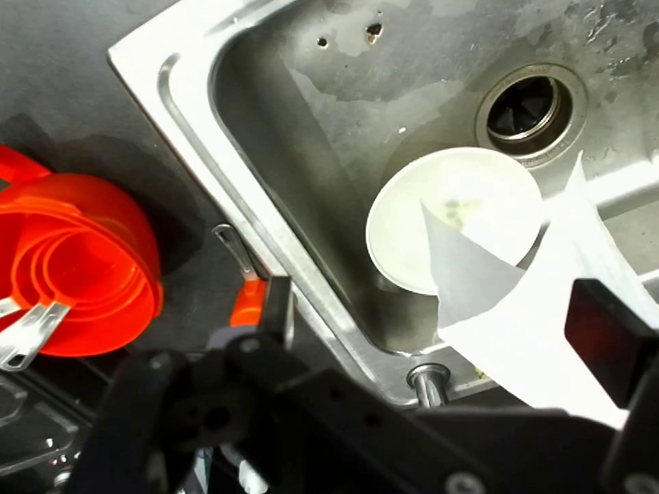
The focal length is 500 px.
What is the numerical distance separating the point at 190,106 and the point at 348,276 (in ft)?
0.761

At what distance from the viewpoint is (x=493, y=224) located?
53.0cm

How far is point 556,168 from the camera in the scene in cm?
54.8

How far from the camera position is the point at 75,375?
1.528 feet

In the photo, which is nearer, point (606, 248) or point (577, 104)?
point (606, 248)

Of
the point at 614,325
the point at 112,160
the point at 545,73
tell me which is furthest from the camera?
the point at 545,73

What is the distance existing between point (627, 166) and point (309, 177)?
1.135ft

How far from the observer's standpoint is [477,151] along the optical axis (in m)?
0.454

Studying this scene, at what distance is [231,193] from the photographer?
400mm

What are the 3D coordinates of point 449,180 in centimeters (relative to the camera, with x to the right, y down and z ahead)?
(12.1, -6.6, 50.1)

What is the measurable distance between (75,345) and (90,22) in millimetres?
238

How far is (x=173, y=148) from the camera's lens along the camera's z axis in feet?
1.236

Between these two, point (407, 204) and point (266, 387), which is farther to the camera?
point (407, 204)

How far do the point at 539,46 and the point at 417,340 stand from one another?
316mm

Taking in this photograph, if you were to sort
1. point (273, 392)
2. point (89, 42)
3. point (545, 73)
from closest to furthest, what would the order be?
point (273, 392)
point (89, 42)
point (545, 73)

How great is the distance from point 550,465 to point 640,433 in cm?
1.5

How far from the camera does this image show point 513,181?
19.03 inches

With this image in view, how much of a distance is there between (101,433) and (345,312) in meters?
0.405

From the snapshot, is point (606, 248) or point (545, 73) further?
point (545, 73)

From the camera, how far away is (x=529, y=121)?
22.16 inches

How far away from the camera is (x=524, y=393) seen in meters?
0.278

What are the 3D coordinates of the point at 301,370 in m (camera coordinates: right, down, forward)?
(-0.006, 0.025, 0.103)

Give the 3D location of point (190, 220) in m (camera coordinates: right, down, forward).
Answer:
(-0.115, -0.022, 0.420)
